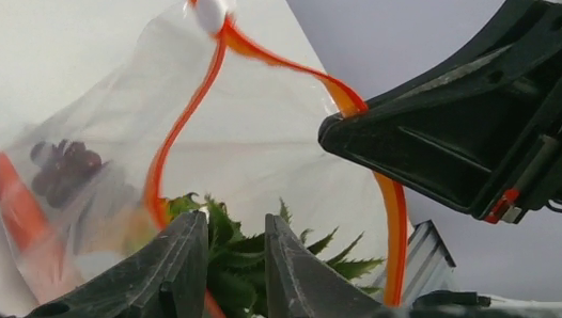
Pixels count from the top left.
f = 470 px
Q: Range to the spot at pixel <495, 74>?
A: Around 21.0 centimeters.
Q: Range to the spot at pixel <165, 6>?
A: Around 56.5 centimeters.
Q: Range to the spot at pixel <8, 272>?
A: Around 32.6 centimeters.
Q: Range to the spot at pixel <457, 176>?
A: Around 23.1 centimeters.
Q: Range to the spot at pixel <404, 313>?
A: Around 3.4 centimeters.
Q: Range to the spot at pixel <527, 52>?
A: Around 20.5 centimeters.
